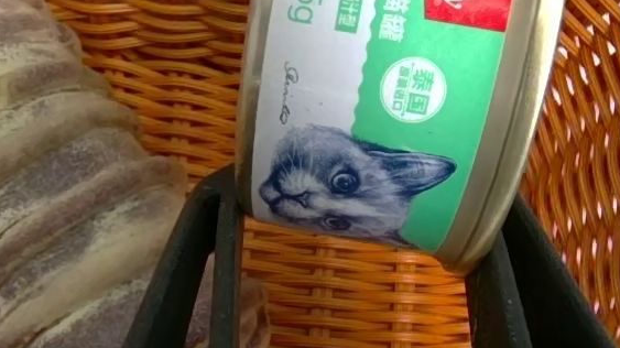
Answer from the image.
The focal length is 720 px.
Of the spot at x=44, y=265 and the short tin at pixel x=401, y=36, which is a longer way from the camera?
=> the spot at x=44, y=265
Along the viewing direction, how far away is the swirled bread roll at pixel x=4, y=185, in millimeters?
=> Somewhere near 165 mm.
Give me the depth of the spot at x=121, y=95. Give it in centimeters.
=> About 23.0 cm.
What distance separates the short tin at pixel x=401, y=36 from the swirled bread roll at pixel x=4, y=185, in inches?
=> Estimated: 4.2 in.
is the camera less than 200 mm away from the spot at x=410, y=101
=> yes
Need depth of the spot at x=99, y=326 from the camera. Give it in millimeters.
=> I'd say 153 mm.
